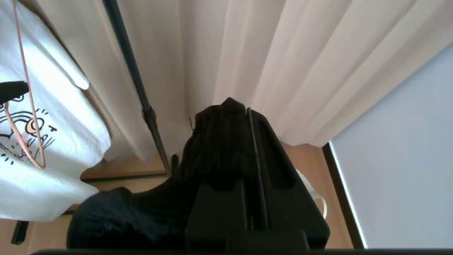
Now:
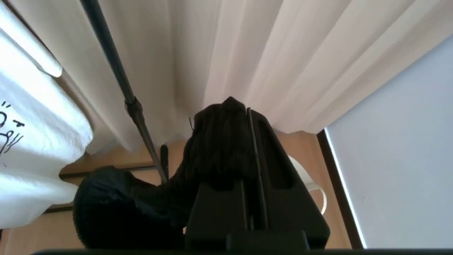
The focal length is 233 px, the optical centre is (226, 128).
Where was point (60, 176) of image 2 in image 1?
[81, 179]
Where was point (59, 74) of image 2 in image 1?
[87, 87]
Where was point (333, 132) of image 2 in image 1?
[337, 145]
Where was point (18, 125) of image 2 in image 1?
[51, 129]
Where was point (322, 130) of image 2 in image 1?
[327, 143]
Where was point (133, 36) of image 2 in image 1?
[150, 55]
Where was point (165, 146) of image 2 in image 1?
[176, 155]
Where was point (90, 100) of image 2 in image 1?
[111, 110]
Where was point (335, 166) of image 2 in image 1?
[340, 178]
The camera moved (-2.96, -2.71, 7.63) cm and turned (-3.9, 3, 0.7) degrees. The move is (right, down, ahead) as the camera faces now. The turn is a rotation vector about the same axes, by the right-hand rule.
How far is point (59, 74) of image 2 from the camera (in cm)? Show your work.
Same point in image 1: (87, 87)
Lens distortion: small
With the camera's turn undone = (87, 87) rotated by (3.9, -3, -0.7) degrees = (67, 71)
Parallax in x = 67 - 59 = 8 px, too small to triangulate
Depth ~ 62.7 cm
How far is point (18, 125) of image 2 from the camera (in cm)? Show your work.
Same point in image 1: (51, 129)
Lens distortion: too large to triangulate
Depth ~ 59.6 cm
